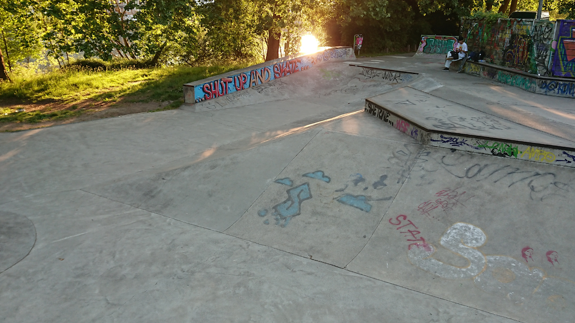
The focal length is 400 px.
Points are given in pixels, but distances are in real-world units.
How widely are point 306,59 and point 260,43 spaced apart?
12156 mm

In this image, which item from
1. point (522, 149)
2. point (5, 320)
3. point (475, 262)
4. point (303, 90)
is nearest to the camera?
point (5, 320)

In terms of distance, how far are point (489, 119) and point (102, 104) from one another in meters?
14.2

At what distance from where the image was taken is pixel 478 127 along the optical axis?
31.0ft

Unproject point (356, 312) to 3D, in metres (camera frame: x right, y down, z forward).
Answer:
(0.91, 1.98, 5.14)

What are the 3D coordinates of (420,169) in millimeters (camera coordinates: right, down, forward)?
(2650, 173, 7978)

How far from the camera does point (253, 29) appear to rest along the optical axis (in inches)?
904

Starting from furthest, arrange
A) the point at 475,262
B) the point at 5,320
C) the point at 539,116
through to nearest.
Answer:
the point at 539,116, the point at 475,262, the point at 5,320

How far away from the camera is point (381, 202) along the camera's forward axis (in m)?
7.47

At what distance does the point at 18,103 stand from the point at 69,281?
45.1 feet

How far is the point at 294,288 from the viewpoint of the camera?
18.5ft

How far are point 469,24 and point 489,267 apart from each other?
2006cm

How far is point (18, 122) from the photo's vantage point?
13.6 meters

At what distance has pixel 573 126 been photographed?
1035 cm

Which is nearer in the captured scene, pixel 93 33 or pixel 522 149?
pixel 522 149

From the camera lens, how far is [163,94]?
17938 millimetres

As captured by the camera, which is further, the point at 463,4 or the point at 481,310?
the point at 463,4

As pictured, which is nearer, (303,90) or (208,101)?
(208,101)

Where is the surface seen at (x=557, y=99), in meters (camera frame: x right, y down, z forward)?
(9.46, -2.17, 14.14)

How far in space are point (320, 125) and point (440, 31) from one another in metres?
31.1

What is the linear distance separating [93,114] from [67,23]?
4144 millimetres

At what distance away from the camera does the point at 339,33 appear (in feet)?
117

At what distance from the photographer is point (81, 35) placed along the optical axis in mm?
16629
